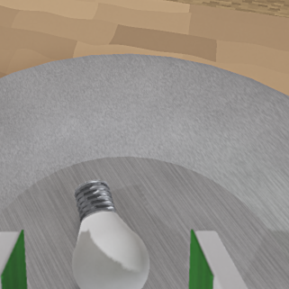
The distance from the camera to the bulb at 106,248 is 0.14 metres.
Between the surface at 132,237 and the surface at 183,73, the object deeper in the scene is the surface at 183,73.
Going straight from the bulb at 106,248 to the plate at 157,176 covers 0.06 metres.
The segment joining the surface at 67,211 and the surface at 183,73 has a length of 0.08 metres.
